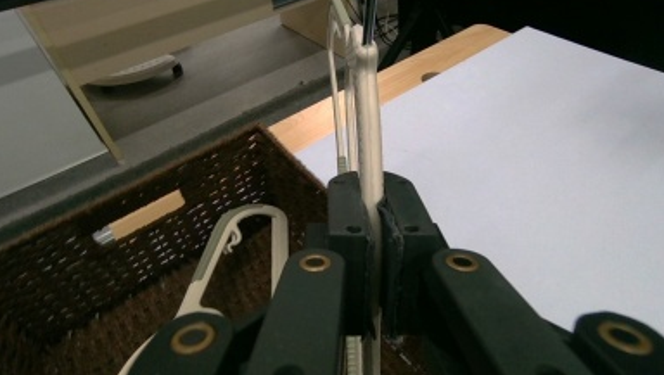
The spot at pixel (255, 209) further away than the spot at pixel (14, 263)? Answer: yes
So how far away from us is the spot at pixel (163, 90) in this picture? Answer: about 1762 mm
The spot at pixel (99, 232) vs the spot at pixel (248, 289): is the first one nearer the camera? Answer: yes
How far does the spot at pixel (659, 298) lie from the point of view of this shot? Answer: about 346 mm
depth from camera for the spot at pixel (505, 272) Answer: about 372 mm
How far is the spot at pixel (248, 289) away from the spot at pixel (659, 298)? Answer: about 382 mm
Find the distance between the spot at pixel (255, 209) and the spot at pixel (163, 90). Answer: about 1617 mm
